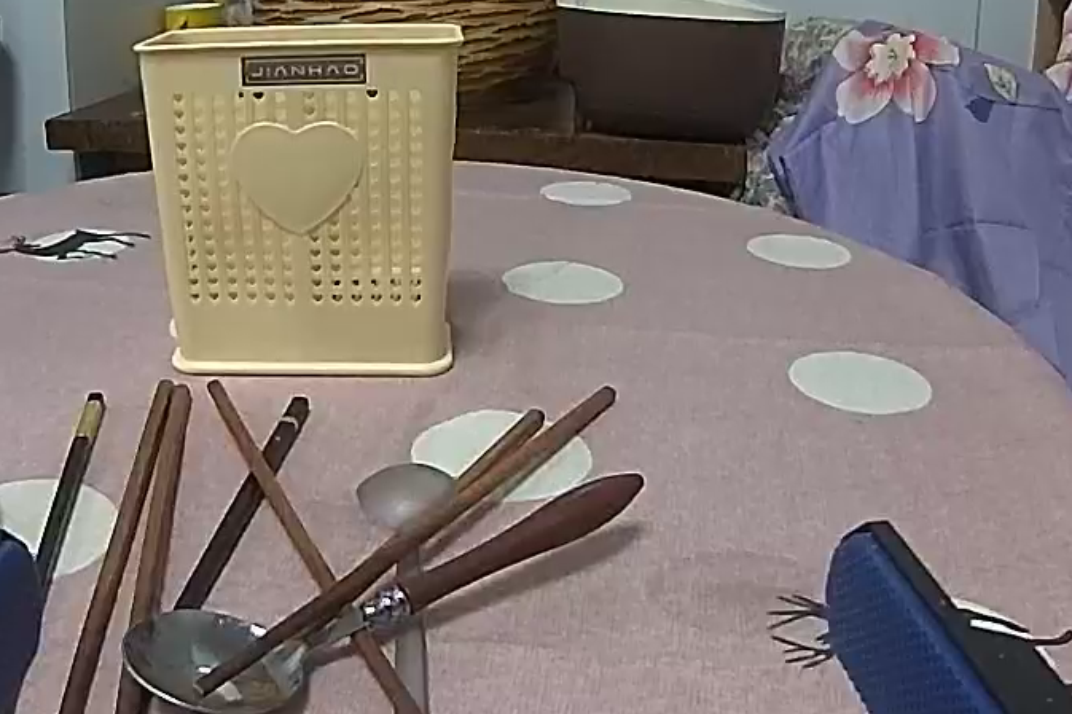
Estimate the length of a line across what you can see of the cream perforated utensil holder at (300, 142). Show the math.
Physical size ≈ 13.2 cm
Edges: (156, 199), (451, 199)
Size in pixels = 451 − 156 = 295 px
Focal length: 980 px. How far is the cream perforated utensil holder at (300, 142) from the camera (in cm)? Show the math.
Depth = focal length × physical size ÷ size in pixels = 980 × 13.2 ÷ 295 = 43.9 cm
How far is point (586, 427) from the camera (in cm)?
40.7
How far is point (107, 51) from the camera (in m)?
1.23
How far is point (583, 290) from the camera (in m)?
0.56
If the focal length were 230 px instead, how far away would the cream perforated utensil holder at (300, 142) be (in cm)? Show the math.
Depth = focal length × physical size ÷ size in pixels = 230 × 13.2 ÷ 295 = 10.3 cm
